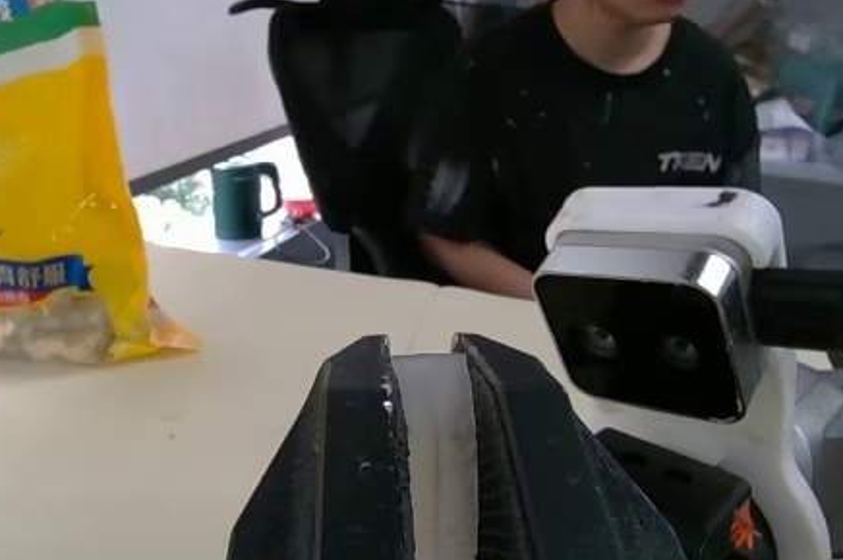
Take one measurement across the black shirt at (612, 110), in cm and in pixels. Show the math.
Real size ≈ 43.9 cm
Edges: (416, 181), (735, 67)
Size in the image = sqrt((735 - 416)^2 + (181 - 67)^2) = 339 px
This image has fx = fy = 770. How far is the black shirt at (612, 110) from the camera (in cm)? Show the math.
Distance from the camera = focal length * real size / size in the image = 770 * 43.9 / 339 = 99.7 cm
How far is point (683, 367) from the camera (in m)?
0.161
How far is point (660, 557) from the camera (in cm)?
6.4
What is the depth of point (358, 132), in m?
1.097
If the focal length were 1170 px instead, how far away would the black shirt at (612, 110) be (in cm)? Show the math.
Distance from the camera = focal length * real size / size in the image = 1170 * 43.9 / 339 = 151.5 cm
